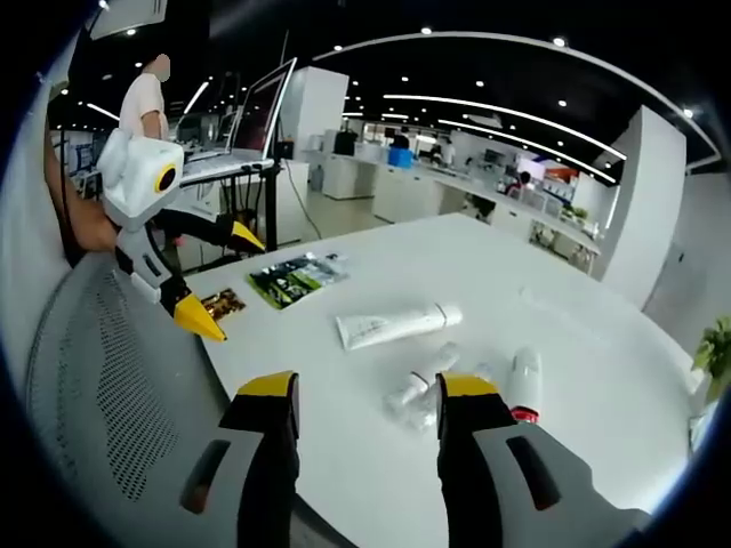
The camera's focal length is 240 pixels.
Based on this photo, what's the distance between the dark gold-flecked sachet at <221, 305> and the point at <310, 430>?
around 0.23 m

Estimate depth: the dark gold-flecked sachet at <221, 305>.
around 0.32 m

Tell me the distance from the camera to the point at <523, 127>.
around 3.91 m

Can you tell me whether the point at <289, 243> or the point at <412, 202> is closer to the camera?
the point at <289, 243>

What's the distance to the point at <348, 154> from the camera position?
around 3.48 m

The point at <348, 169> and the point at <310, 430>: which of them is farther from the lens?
the point at <348, 169>

